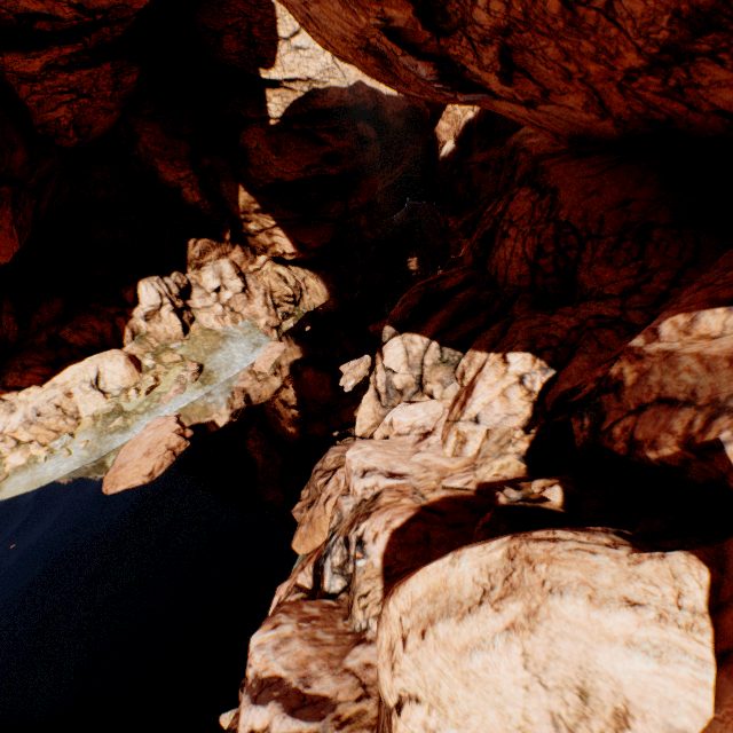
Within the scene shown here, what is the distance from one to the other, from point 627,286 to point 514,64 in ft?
20.2

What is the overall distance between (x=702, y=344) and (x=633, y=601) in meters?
3.06

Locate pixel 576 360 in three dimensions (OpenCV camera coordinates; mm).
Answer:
(4260, -128, 7430)

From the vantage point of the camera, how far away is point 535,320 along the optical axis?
9141 mm

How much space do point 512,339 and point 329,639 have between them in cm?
748

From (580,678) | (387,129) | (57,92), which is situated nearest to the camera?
(580,678)

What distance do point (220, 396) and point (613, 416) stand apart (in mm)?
21577

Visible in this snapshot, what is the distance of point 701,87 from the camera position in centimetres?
643

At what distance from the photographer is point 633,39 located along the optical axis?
6.00 meters

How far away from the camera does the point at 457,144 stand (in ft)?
166

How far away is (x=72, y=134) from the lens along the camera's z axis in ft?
72.3

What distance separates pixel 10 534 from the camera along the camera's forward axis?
660 inches

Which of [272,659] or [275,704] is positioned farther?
[272,659]

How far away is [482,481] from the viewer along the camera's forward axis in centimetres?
739

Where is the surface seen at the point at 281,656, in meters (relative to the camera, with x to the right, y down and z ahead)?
(-1.24, 4.23, 5.34)

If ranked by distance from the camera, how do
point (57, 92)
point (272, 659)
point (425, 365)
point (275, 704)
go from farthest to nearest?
1. point (57, 92)
2. point (425, 365)
3. point (272, 659)
4. point (275, 704)

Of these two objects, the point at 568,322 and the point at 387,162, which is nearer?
the point at 568,322

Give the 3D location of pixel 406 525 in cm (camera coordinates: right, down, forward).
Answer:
(70, 282, 652)

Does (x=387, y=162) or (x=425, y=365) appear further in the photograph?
(x=387, y=162)

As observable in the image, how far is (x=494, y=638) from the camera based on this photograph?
2754 mm

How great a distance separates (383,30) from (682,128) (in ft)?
26.9

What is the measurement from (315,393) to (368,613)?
1540 cm

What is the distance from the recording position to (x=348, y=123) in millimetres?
27406
